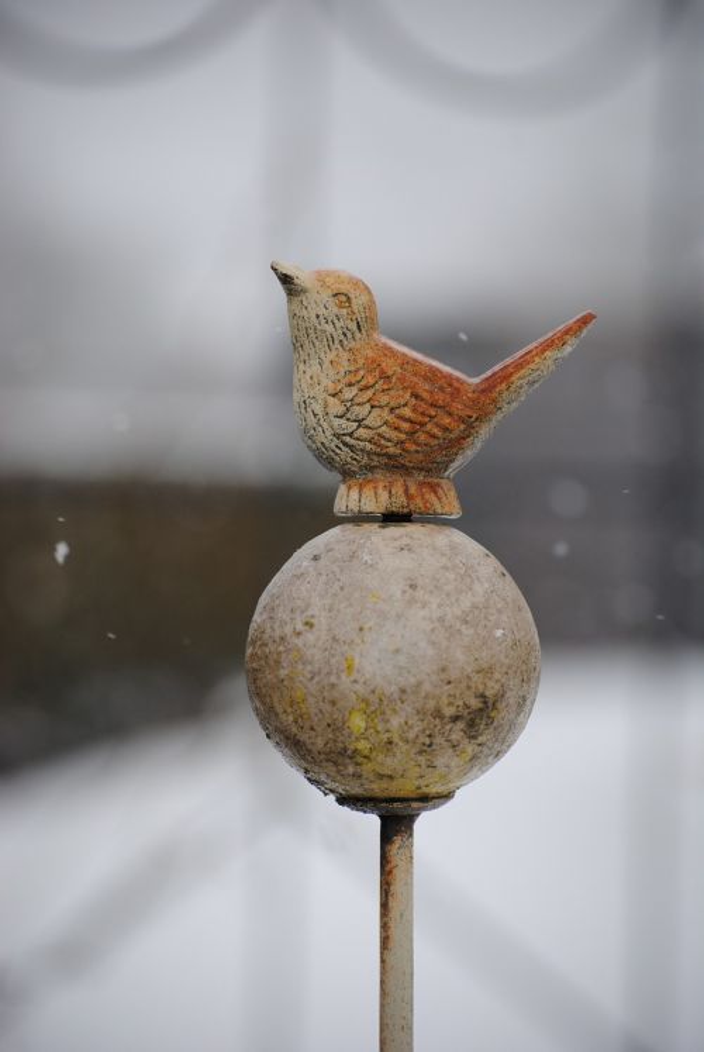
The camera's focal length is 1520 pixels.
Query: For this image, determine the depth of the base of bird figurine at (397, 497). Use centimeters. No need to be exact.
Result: 51
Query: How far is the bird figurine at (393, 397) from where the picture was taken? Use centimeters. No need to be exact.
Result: 50
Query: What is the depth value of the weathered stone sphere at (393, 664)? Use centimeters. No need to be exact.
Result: 47
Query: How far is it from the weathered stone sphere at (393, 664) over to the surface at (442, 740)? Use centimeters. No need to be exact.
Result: 3
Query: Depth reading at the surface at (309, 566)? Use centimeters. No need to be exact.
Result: 49
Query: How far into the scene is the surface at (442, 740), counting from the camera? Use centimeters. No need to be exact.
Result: 48
